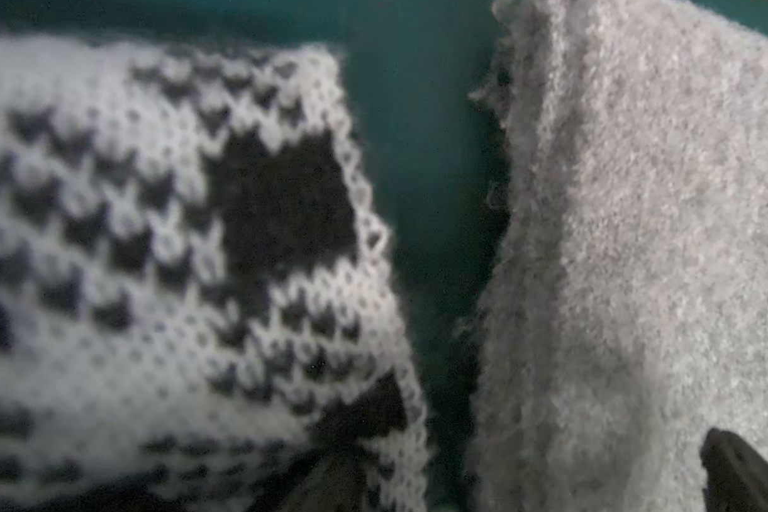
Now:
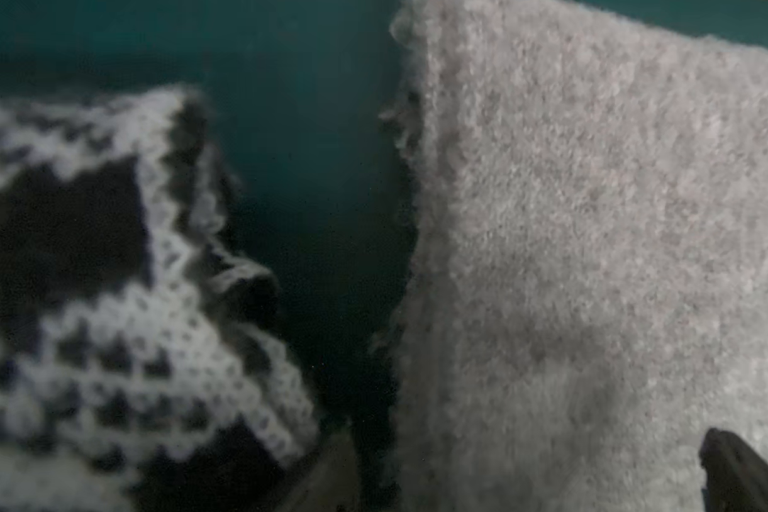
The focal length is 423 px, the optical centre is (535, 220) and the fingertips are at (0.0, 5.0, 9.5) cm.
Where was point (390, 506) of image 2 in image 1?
[467, 496]
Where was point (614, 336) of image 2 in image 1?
[703, 333]
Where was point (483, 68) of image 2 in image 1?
[611, 51]
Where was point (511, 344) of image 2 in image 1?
[616, 334]
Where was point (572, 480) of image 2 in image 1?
[661, 476]
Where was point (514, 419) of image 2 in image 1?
[614, 411]
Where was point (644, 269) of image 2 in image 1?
[734, 268]
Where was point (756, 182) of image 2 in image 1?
out of view
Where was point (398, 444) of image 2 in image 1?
[478, 433]
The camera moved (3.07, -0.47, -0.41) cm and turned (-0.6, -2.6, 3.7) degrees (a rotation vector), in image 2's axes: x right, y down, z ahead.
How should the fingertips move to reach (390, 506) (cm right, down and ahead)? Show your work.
In image 1: (467, 496)
Lens distortion: small
With the camera's turn undone = (467, 496) rotated by (0.6, 2.6, -3.7) degrees = (504, 491)
Shift in x = 504 - 390 = 114 px
Pixels from centre = 504 - 535 = -31 px
Depth = (focal length * move right - pixels from centre * move ahead) / shift = (423 * 3.07 - (-31) * (-0.41)) / 114 = (1298.61 - 12.71) / 114 = 1285.9 / 114 = 11.3 cm
Right of the camera ~ -3.9 cm
Down from the camera ~ 7.2 cm
Offset = (right, down, depth) - fingertips = (-3.9, 7.2, 11.3) - (0.0, 5.0, 9.5) = (-3.9, 2.2, 1.8) cm
Between the fingers? no
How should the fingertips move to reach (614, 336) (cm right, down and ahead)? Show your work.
In image 1: (703, 333)
Lens distortion: small
With the camera's turn undone = (703, 333) rotated by (0.6, 2.6, -3.7) degrees = (732, 319)
Shift in x = 732 - 614 = 118 px
Pixels from centre = 732 - 535 = 197 px
Depth = (focal length * move right - pixels from centre * move ahead) / shift = (423 * 3.07 - 197 * (-0.41)) / 118 = (1298.61 - (-80.77)) / 118 = 1379.38 / 118 = 11.7 cm
Right of the camera ~ 2.2 cm
Down from the camera ~ 3.0 cm
Offset = (right, down, depth) - fingertips = (2.2, 3.0, 11.7) - (0.0, 5.0, 9.5) = (2.2, -2.0, 2.2) cm
Between the fingers? no
